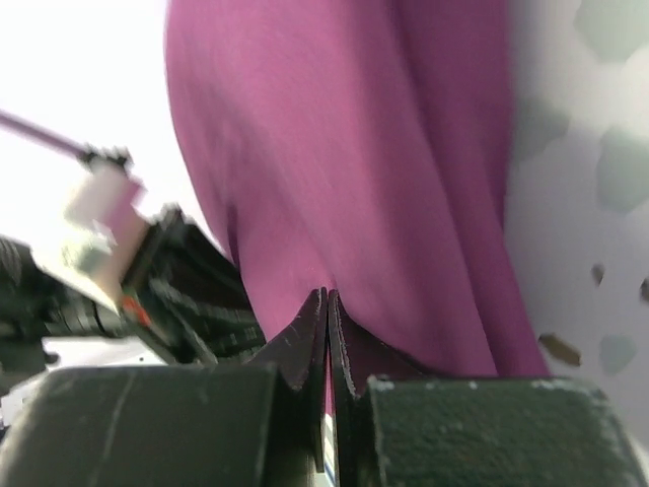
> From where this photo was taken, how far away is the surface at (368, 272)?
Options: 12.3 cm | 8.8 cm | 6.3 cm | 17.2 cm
12.3 cm
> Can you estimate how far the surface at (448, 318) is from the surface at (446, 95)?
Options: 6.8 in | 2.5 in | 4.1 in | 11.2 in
2.5 in
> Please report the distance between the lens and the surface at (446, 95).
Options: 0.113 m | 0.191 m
0.113 m
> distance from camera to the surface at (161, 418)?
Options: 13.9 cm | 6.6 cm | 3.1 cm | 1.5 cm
3.1 cm
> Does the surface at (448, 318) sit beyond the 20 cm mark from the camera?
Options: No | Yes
No
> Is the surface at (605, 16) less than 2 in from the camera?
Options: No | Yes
No
